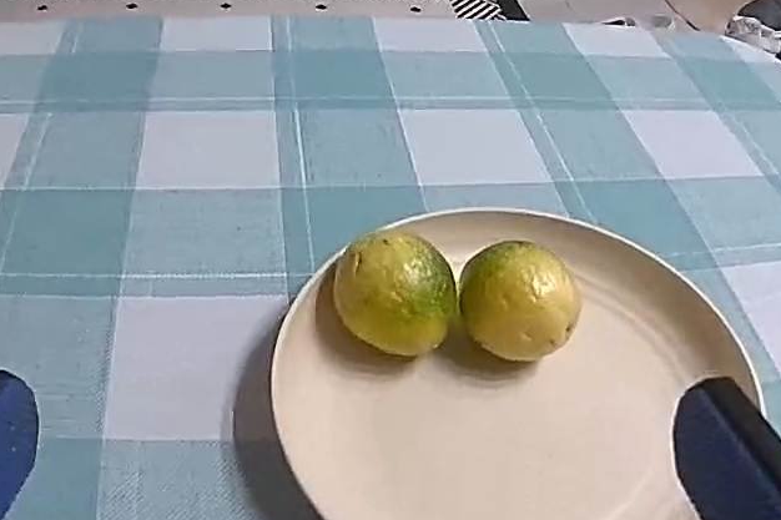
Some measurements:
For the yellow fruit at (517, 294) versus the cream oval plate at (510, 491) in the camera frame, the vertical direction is up.
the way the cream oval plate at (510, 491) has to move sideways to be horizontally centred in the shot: left.
